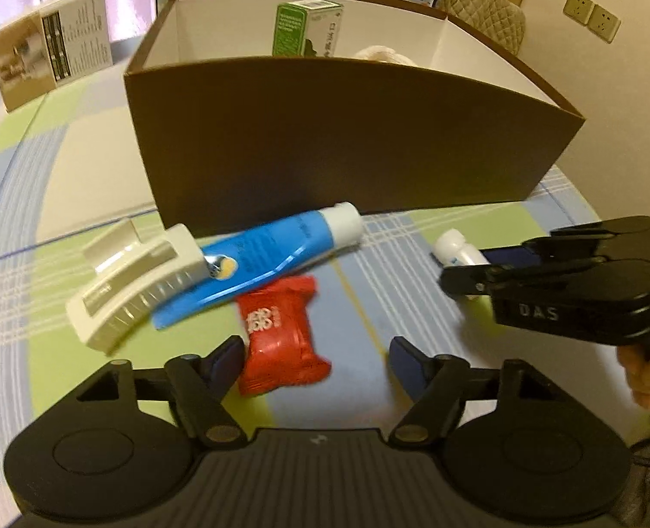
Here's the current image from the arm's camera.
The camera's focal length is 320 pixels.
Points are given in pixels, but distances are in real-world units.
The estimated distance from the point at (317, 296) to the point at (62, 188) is 0.236 m.
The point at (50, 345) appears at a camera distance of 0.141 m.
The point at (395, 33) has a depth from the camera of 0.327 m.
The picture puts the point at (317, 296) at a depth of 0.195 m.
